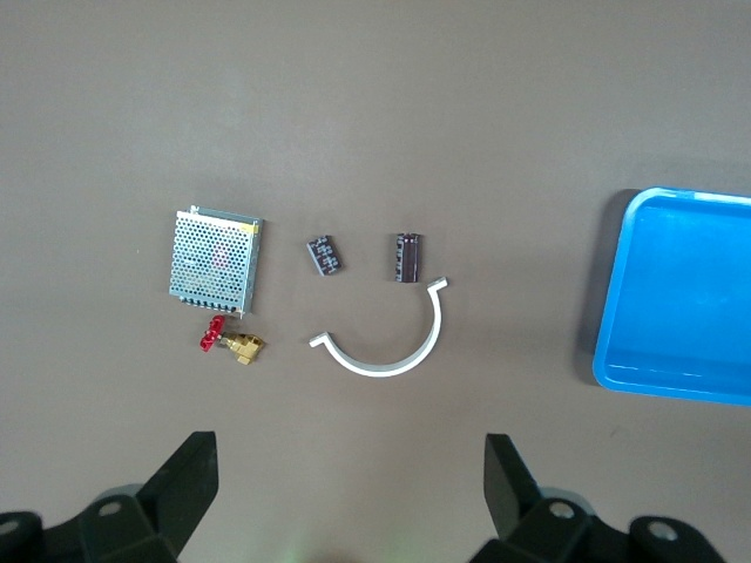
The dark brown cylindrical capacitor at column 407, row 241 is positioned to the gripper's right.
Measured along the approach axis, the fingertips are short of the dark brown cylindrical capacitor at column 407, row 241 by 420 mm.
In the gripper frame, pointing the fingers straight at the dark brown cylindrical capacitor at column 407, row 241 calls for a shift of 46 mm to the right and 83 mm up.
